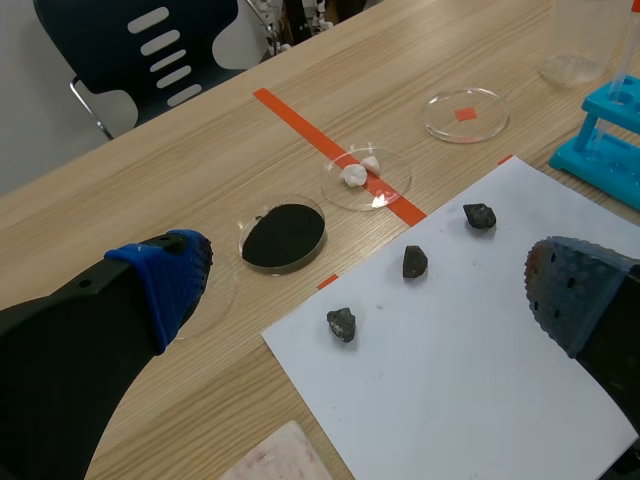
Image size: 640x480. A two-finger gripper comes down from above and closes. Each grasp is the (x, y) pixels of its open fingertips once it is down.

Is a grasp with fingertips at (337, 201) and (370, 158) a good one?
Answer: No

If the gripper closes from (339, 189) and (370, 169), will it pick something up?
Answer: No

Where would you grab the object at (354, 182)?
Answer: [[333, 164], [378, 195]]

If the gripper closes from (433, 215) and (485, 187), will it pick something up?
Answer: No

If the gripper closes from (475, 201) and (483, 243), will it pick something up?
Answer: Yes

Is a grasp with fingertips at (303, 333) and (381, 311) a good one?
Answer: Yes

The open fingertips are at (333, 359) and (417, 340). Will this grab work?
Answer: No

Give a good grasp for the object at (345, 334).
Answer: [[318, 335], [369, 322]]

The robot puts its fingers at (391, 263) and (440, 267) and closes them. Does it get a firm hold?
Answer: Yes

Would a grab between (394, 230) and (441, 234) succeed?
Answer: No

